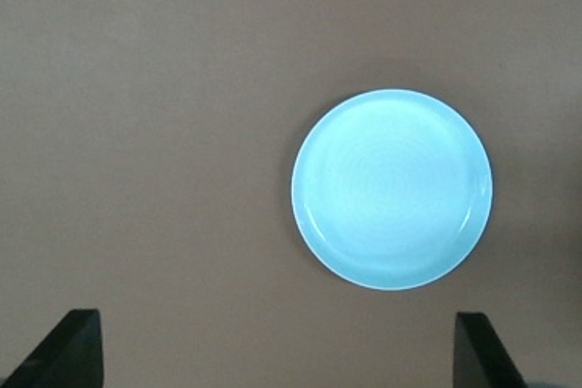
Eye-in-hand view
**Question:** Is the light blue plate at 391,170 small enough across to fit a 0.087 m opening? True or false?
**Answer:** false

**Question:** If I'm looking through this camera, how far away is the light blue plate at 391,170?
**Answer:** around 56.8 cm

